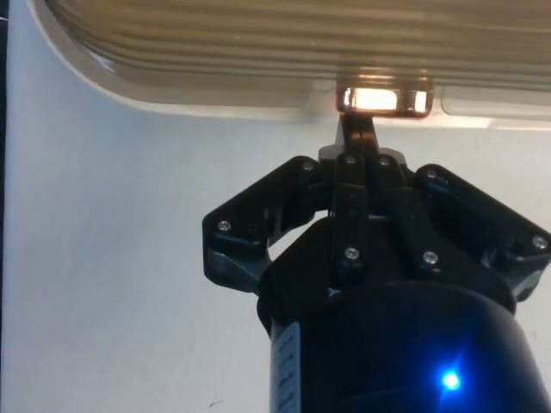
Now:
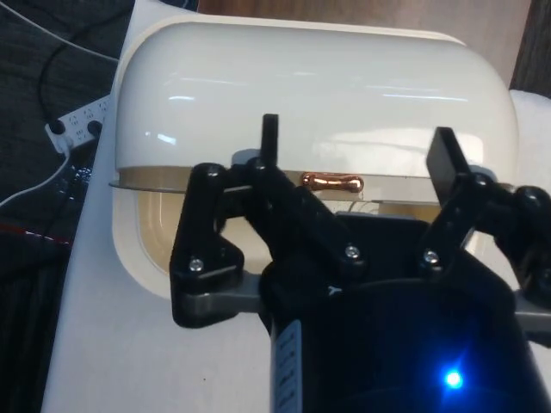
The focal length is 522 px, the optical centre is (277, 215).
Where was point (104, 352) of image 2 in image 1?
[73, 184]
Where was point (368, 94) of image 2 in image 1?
out of view
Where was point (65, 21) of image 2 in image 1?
out of view
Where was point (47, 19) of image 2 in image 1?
out of view
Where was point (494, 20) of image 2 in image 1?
out of view
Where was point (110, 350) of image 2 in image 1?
[80, 182]
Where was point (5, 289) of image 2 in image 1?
out of view
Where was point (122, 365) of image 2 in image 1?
[99, 201]
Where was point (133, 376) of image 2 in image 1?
[115, 215]
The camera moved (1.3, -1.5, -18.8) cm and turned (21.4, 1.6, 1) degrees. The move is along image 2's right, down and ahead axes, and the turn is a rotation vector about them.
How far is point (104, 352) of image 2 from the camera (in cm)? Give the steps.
Same point in image 1: (73, 184)
Lens distortion: small
Without the rotation = (73, 184) rotated by (-21.4, -1.6, -1) degrees = (46, 390)
Disparity in x = 46 − 104 = -58 px
Pixels from centre = 46 − 277 = -231 px
Depth = (focal length × move right − pixels from centre × move ahead) ÷ disparity = (522 × 1.3 − (-231) × (-18.8)) ÷ (-58) = (678.6 − 4342.8) ÷ (-58) = -3664.2 ÷ (-58) = 63.2 cm
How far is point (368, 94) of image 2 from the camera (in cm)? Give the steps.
Same point in image 1: out of view, so can't triangulate
Depth ≈ 38.6 cm
